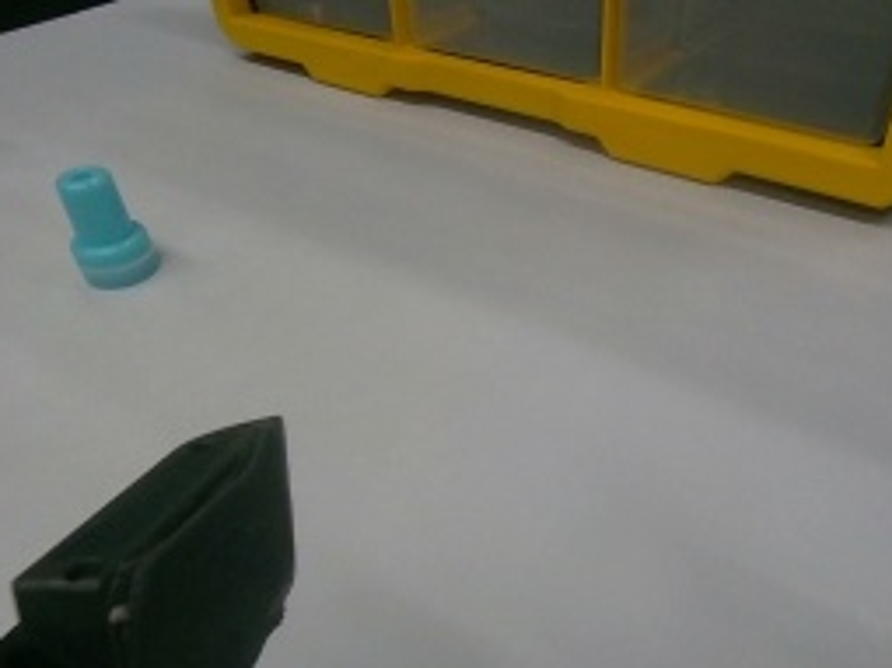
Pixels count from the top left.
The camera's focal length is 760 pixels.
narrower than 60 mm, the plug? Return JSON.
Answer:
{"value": true}
